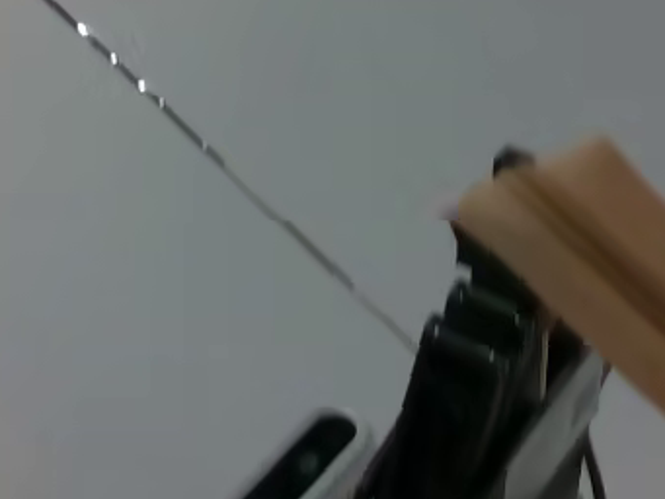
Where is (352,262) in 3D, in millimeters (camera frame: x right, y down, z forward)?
(13, 8, 762)

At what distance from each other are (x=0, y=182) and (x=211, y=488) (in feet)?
0.775

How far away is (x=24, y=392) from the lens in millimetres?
759

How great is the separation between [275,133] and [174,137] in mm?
65

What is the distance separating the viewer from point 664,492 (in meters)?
0.773

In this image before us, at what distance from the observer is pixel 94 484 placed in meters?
0.764

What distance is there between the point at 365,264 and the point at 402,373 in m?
0.075

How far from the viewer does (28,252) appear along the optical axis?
2.472ft

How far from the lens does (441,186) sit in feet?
2.501

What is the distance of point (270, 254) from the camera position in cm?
76.0

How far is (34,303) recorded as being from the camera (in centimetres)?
75.5

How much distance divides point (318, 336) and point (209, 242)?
0.093 meters

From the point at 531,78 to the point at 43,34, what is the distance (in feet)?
1.028

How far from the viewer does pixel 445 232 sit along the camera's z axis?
2.506 ft

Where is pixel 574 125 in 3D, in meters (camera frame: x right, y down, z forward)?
(0.157, -0.081, 0.763)

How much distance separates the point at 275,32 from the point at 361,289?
0.175 m

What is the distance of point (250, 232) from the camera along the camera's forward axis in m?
0.758

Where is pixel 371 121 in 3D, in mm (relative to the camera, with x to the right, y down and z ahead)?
(25, -83, 758)
